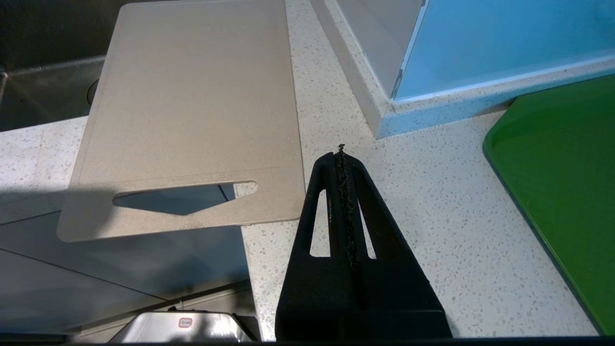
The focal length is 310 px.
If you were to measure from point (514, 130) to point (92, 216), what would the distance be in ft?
1.580

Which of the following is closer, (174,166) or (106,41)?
(174,166)

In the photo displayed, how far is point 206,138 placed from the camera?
364 millimetres

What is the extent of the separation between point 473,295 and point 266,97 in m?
0.314

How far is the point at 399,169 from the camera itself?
1.149ft

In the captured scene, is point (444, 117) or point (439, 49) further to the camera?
point (444, 117)

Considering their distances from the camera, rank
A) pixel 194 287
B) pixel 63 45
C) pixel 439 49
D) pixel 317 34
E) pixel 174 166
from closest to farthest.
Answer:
1. pixel 439 49
2. pixel 174 166
3. pixel 317 34
4. pixel 63 45
5. pixel 194 287

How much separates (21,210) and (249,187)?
0.849 feet

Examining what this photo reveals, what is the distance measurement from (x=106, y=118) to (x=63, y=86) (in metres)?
0.451

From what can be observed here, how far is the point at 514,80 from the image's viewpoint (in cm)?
36.2

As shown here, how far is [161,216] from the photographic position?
12.47 inches

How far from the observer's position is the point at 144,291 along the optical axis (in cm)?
85.0

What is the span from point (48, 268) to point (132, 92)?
38.2 centimetres

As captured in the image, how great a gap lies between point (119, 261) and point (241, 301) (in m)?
0.627

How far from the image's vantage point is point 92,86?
0.685 m

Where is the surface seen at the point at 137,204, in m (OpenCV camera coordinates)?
(-0.189, 0.033, 0.338)

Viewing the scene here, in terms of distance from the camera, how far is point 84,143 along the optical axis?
0.361m

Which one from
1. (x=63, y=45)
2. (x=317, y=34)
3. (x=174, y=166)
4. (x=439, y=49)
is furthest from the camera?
(x=63, y=45)

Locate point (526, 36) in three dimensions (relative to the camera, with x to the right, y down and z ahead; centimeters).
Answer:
(21.6, -13.8, 30.6)

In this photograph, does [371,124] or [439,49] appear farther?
[371,124]

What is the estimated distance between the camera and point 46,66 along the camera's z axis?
27.89 inches

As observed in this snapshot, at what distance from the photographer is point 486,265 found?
0.300 meters

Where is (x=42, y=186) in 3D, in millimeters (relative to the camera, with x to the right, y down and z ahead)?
(-297, 13, 341)
